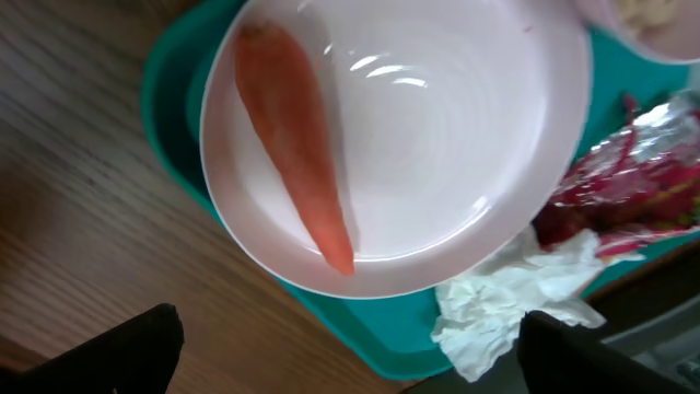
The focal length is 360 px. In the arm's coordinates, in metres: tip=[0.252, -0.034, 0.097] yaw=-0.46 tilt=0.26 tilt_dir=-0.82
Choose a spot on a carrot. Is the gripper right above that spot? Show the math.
Carrot: at (292, 142)
Going straight down, the gripper lands at: (307, 186)
Gap right in the picture ~ -0.005 m
Gap up in the picture ~ 0.022 m
Picture right, in the arm's axes = (cos(yaw), sin(yaw)) = (cos(-0.46), sin(-0.46)) = (0.896, -0.444)
Picture up, in the arm's axes = (-sin(yaw), cos(yaw)) = (0.444, 0.896)
Move = gap right * picture right + gap up * picture up = -0.005 * (0.896, -0.444) + 0.022 * (0.444, 0.896) = (0.005, 0.022) m
New position = tip + move = (0.252, -0.034) + (0.005, 0.022) = (0.257, -0.012) m
Length of the move = sqrt(0.005**2 + 0.022**2) = 0.023 m
Lined up (within 0.02 m)? 0.023 >= 0.02, so no
